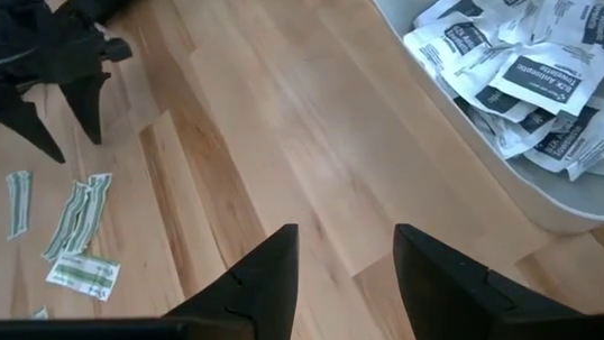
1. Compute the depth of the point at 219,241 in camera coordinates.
30.5 cm, roughly.
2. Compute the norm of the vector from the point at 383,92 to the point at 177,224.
21.2 cm
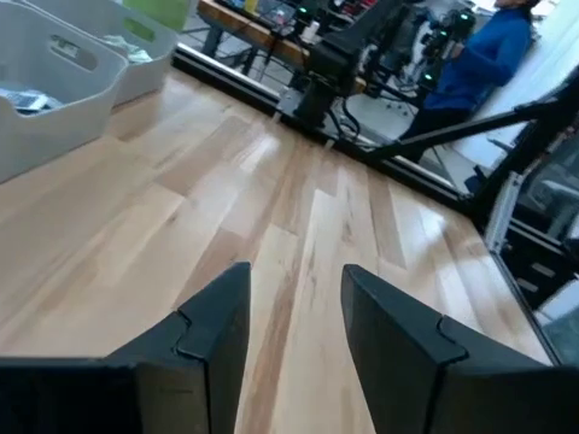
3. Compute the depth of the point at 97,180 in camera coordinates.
34.8 cm, roughly.
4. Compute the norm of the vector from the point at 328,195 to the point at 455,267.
20.0 cm
